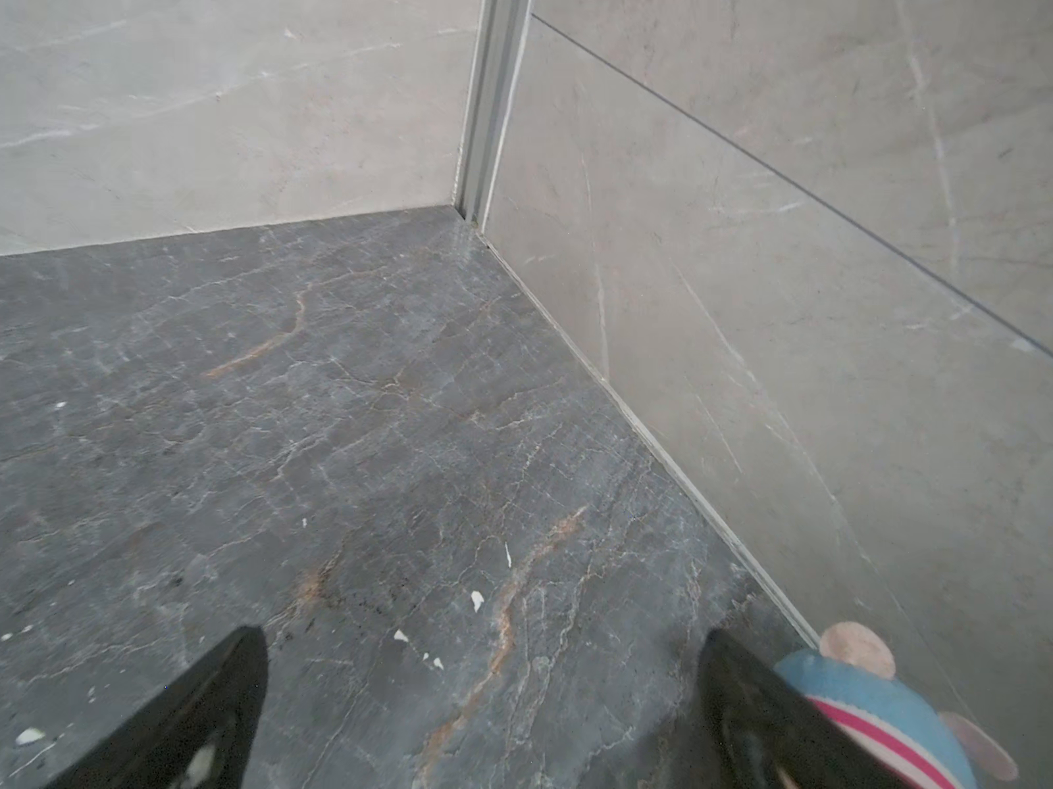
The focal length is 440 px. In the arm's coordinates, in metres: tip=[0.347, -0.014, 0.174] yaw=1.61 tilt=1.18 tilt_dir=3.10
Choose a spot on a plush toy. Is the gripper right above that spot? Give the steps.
Plush toy: pixel (870, 711)
Spot straight below the gripper: (414, 734)
Gap right in the image ≈ 0.204 m
Gap up in the image ≈ 0.003 m
Image right, in the arm's axes = (cos(yaw), sin(yaw)) = (cos(1.61), sin(1.61)) = (-0.039, 0.999)
Image up, in the arm's axes = (-sin(yaw), cos(yaw)) = (-0.999, -0.039)
Move = gap right · image right + gap up · image up = 0.204 · (-0.039, 0.999) + 0.003 · (-0.999, -0.039) = (-0.011, 0.204) m
Goal = tip + move = (0.347, -0.014) + (-0.011, 0.204) = (0.336, 0.190) m
Distance to move = √((-0.011)² + 0.204²) = 0.204 m
Lined up (within 0.02 m)? 0.204 ≥ 0.02, so no
